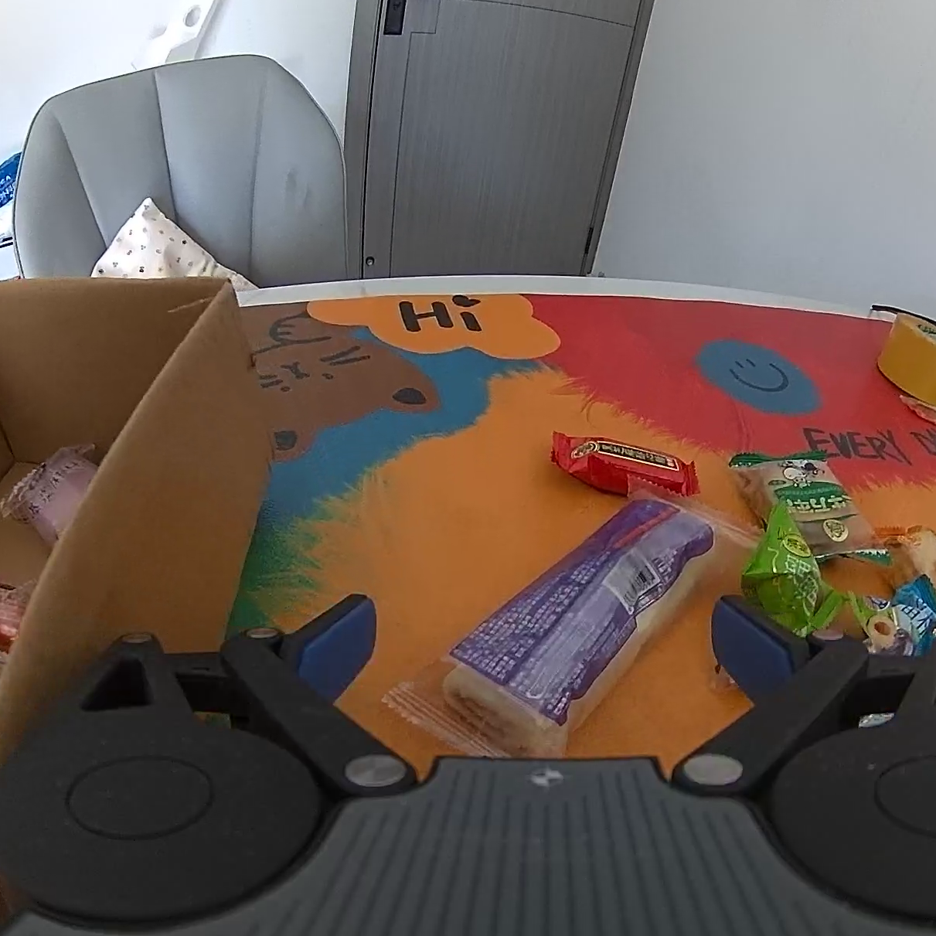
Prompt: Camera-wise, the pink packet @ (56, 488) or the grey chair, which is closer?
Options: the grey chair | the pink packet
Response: the pink packet

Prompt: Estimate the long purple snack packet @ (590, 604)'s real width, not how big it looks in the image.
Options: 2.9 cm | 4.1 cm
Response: 4.1 cm

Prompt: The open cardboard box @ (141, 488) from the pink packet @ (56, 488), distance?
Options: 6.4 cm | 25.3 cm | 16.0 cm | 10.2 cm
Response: 10.2 cm

